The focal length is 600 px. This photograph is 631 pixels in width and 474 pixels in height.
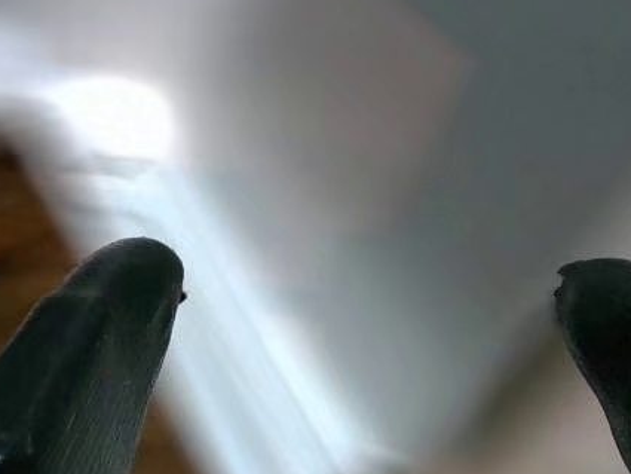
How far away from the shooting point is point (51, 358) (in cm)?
6.5

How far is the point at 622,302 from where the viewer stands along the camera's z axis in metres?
0.081

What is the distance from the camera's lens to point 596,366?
0.093m

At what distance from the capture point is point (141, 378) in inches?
3.51

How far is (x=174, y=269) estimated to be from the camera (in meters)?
0.104

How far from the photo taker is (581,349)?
0.319 feet

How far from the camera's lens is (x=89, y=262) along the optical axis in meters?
0.089

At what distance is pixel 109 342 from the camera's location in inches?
2.86

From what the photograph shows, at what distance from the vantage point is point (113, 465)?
7.9cm
